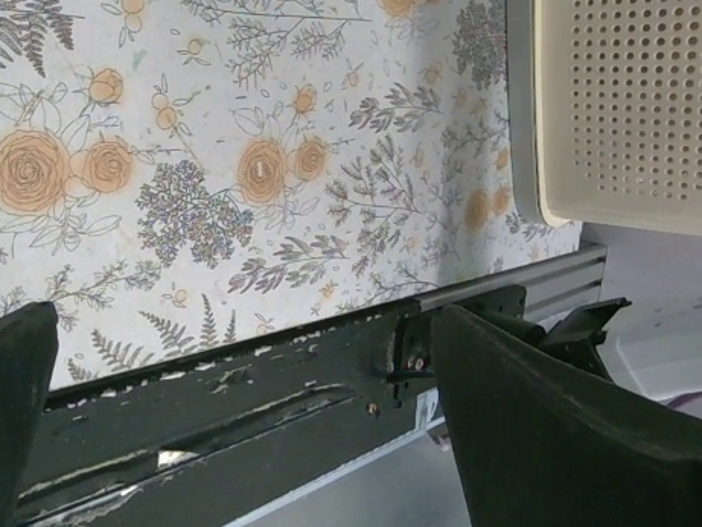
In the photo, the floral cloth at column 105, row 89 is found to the left of the gripper.
